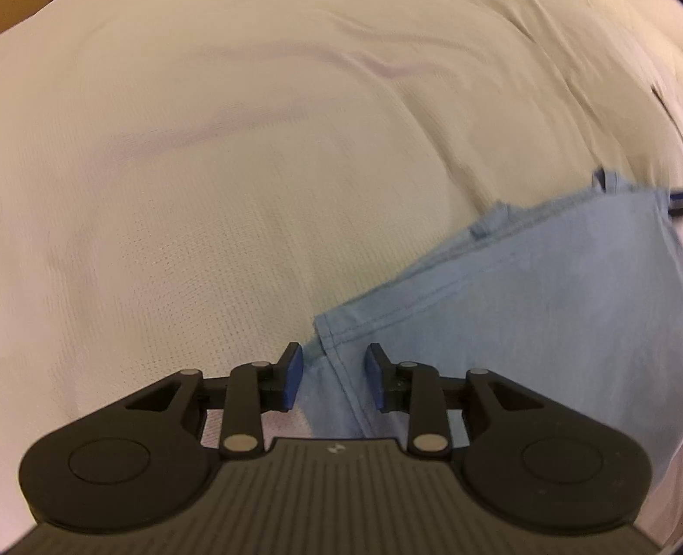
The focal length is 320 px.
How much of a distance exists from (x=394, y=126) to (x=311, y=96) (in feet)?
0.233

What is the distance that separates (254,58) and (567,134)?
338mm

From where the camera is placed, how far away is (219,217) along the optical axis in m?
0.195

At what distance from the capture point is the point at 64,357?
0.155m

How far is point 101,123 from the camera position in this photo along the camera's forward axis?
0.199m

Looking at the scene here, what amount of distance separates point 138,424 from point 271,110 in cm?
23.2

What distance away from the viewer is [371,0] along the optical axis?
0.936 feet

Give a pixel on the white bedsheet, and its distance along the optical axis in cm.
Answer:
(211, 211), 19.5 cm

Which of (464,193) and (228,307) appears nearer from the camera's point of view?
(228,307)

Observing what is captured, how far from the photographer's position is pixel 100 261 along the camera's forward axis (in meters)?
0.175

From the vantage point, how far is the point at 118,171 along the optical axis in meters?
0.194

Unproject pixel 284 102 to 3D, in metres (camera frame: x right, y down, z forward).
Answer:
(-0.044, -0.138, 0.228)

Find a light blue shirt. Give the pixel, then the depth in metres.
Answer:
(538,307), 0.198 metres

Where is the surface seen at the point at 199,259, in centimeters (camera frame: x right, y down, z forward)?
(-8.6, -1.1, 18.5)

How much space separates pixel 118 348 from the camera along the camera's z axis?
0.162 metres

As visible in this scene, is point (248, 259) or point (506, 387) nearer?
point (506, 387)

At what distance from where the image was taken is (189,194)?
0.196 meters

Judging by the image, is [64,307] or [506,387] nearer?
[506,387]

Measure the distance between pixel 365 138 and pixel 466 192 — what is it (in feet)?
0.285
